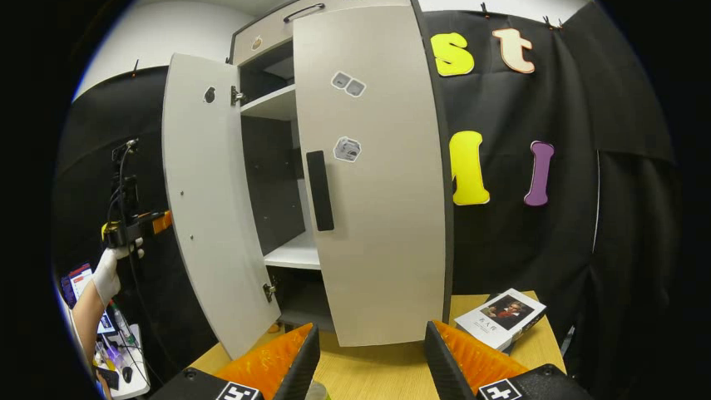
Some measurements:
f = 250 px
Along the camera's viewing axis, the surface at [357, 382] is 18.2 in out.
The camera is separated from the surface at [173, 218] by 16.7 in.
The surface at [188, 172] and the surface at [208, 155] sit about 3.1 in from each other.
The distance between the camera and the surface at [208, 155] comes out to 20.7 in.
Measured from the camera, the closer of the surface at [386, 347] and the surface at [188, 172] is the surface at [188, 172].
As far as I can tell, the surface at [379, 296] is 19.4 in from the camera.
